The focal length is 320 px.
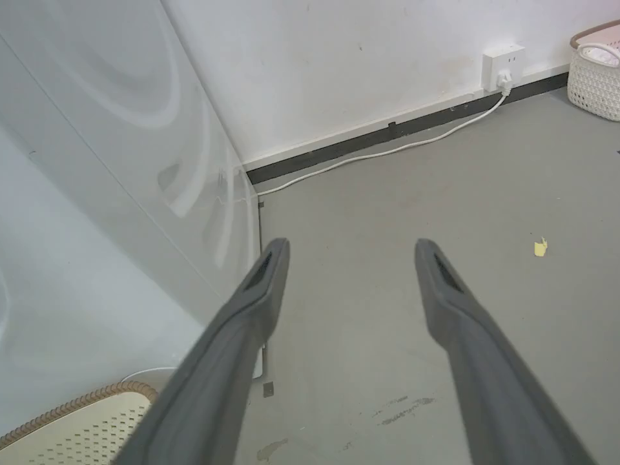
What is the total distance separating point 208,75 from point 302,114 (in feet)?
0.706

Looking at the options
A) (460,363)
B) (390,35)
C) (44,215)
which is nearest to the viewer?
(460,363)

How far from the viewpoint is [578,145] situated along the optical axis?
646 mm

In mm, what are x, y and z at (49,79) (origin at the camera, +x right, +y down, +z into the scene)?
(-189, -112, 239)

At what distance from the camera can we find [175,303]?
1.069 feet

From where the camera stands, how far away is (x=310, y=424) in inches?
17.24

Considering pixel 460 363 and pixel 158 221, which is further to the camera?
pixel 158 221

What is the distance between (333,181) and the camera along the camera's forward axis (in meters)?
0.798

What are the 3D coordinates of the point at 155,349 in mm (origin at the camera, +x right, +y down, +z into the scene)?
(-175, 133, 376)

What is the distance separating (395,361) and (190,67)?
645mm

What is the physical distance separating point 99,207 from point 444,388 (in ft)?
1.462

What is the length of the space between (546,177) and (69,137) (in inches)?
30.41

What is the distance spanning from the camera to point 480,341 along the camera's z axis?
69 mm

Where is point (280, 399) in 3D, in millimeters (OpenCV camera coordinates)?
(-43, 247, 473)

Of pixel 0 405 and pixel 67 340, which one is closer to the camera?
pixel 67 340

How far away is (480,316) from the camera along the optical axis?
0.075 metres

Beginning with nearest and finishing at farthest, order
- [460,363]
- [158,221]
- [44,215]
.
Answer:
[460,363], [44,215], [158,221]

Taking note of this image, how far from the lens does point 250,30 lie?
63.1 cm

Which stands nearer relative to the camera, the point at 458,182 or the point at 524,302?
the point at 524,302

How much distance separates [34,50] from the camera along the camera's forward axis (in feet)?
0.759

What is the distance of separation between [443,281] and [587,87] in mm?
942

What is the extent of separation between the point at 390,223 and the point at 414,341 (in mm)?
257

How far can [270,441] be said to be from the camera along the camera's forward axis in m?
0.438
